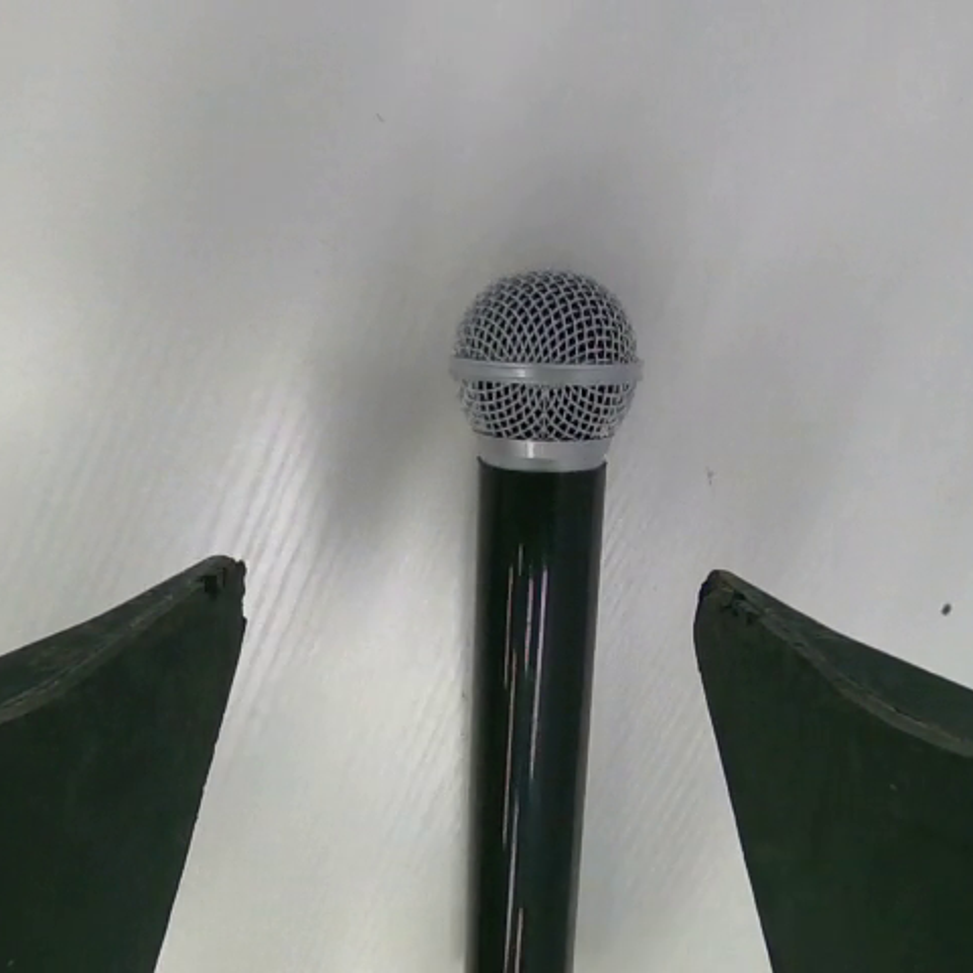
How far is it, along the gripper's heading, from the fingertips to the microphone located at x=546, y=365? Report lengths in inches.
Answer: 2.5
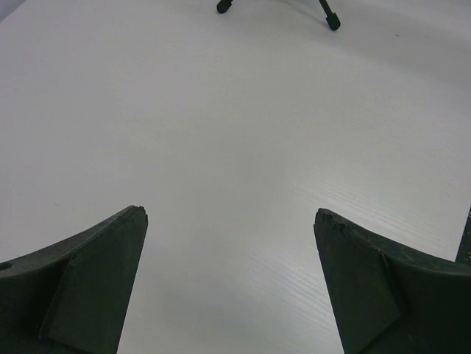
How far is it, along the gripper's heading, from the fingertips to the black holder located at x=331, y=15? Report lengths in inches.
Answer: 13.5
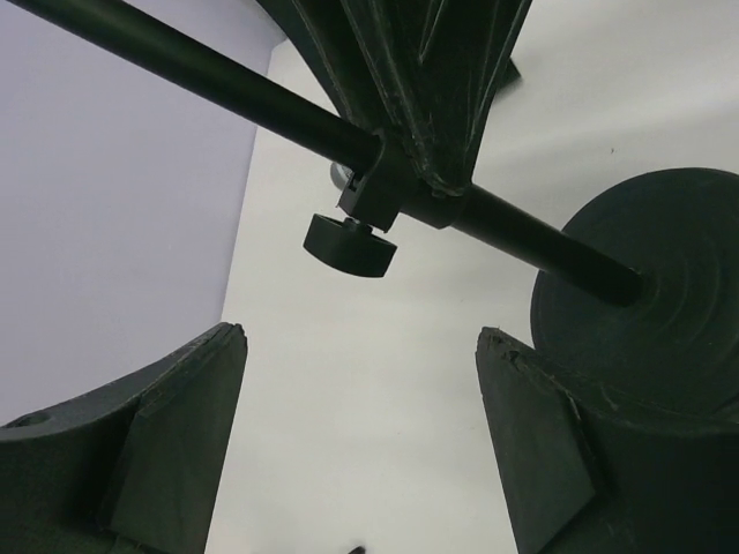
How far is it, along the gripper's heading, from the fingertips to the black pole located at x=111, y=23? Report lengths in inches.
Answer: 1.1
